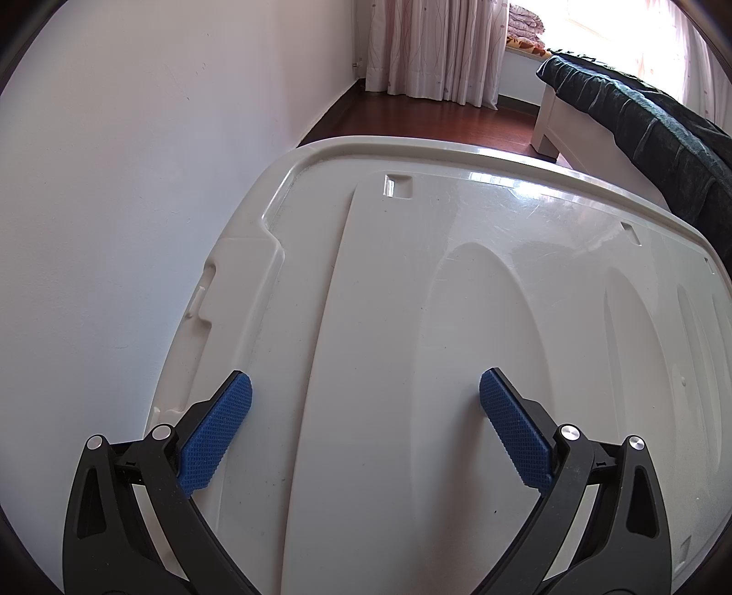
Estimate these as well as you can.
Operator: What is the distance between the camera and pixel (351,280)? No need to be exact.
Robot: About 14 centimetres
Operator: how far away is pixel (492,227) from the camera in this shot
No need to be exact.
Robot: About 16 centimetres
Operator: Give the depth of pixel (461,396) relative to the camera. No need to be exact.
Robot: About 11 centimetres
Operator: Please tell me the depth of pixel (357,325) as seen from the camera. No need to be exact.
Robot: About 12 centimetres
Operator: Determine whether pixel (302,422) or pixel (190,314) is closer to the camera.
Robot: Pixel (302,422)
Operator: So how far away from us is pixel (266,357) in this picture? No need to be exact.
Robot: About 11 centimetres
